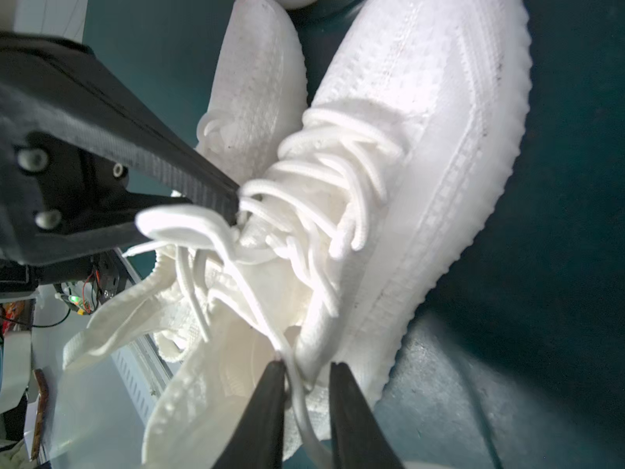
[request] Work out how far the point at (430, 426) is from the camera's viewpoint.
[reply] 14.6cm, roughly.
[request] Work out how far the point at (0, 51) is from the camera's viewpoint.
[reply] 7.3cm, roughly.
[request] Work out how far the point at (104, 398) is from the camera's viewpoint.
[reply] 36.9cm, roughly.
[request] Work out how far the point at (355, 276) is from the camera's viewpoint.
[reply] 10.9cm, roughly.
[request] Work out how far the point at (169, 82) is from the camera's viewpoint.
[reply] 29.2cm, roughly.
